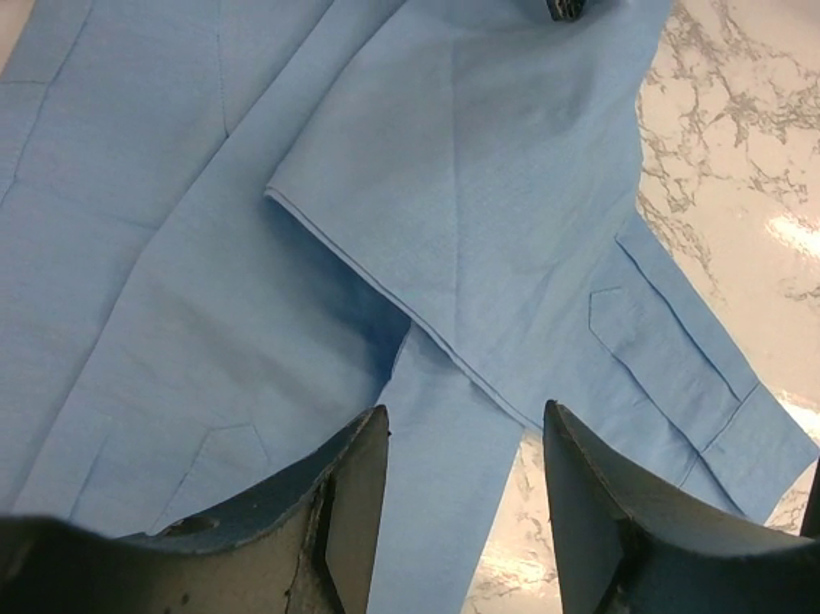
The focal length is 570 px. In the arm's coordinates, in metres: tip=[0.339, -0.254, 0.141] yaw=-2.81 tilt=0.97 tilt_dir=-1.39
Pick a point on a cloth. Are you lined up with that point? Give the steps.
Cloth: at (447, 260)
Where the gripper would land if lowered straight down: (415, 407)
Gap right in the picture ~ 0.007 m
Gap up in the picture ~ 0.059 m
Picture right, in the arm's axes = (cos(yaw), sin(yaw)) = (cos(-2.81), sin(-2.81)) = (-0.946, -0.326)
Picture up, in the arm's axes = (-sin(yaw), cos(yaw)) = (0.326, -0.946)
Move = gap right * picture right + gap up * picture up = 0.007 * (-0.946, -0.326) + 0.059 * (0.326, -0.946) = (0.013, -0.058) m
New position = tip + move = (0.339, -0.254) + (0.013, -0.058) = (0.352, -0.312) m
Distance to move = sqrt(0.013**2 + (-0.058)**2) = 0.059 m
Lined up (within 0.02 m)? 0.059 >= 0.02, so no
